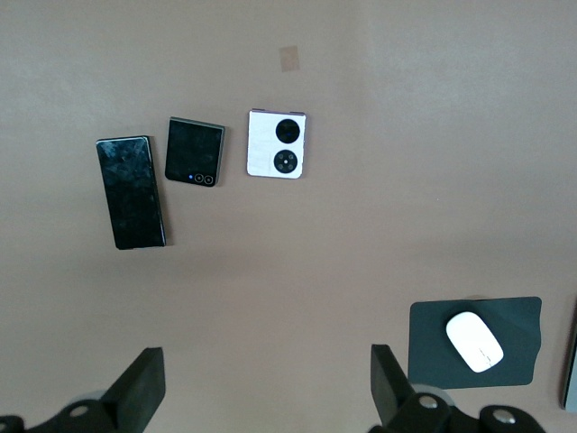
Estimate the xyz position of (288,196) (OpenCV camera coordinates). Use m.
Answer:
(-0.003, -0.034, 0.495)

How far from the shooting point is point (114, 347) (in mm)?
551

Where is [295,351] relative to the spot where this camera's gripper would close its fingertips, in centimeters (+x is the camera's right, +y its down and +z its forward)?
(1.7, 14.6, 39.0)

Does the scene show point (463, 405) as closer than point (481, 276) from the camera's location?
No

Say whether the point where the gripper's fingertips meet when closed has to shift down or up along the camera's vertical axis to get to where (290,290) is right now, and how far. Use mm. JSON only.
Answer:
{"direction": "down", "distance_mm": 43}

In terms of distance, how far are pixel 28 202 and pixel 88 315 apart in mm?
188

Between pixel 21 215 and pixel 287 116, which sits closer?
pixel 287 116

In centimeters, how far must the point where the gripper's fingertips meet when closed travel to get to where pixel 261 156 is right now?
34.0

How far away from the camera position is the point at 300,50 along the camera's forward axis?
44.9cm

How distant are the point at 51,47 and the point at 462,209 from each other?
59.3cm

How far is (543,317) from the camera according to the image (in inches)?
21.32

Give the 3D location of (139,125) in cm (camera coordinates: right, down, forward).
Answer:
(-20.7, -12.9, 47.2)

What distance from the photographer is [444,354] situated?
0.557 meters

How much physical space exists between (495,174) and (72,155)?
0.590 metres

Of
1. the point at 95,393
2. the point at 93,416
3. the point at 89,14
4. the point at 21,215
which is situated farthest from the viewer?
the point at 95,393

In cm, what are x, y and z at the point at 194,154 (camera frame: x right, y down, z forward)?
(-13.1, -8.8, 47.0)

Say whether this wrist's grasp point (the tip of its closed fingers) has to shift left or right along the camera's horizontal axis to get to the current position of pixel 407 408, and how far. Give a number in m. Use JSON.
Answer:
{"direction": "right", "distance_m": 0.045}

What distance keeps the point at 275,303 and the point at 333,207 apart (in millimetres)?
172

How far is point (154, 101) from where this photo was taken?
1.523 ft

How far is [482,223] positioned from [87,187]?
570 millimetres

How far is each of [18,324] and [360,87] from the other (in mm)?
621

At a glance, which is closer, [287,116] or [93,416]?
[93,416]

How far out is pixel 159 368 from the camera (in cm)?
14.5

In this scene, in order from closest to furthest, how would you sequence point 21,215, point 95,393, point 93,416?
point 93,416 → point 21,215 → point 95,393

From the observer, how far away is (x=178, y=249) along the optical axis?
514 mm

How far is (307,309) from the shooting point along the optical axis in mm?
537

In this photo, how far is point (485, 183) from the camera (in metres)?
0.491
